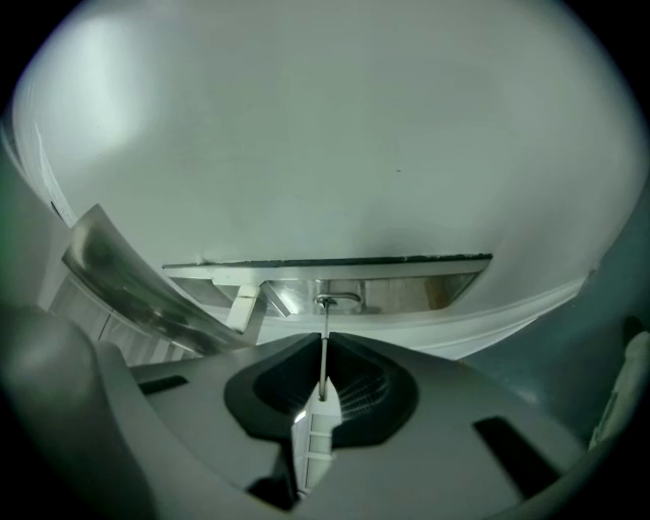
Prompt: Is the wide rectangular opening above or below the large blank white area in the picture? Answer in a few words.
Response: Below the white area

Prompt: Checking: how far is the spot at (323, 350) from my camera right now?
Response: 0.10 m.

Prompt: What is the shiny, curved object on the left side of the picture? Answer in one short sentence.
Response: It looks like a curved metal handle.

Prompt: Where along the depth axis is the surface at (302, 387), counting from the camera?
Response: 0.08 m.

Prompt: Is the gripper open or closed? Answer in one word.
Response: Closed

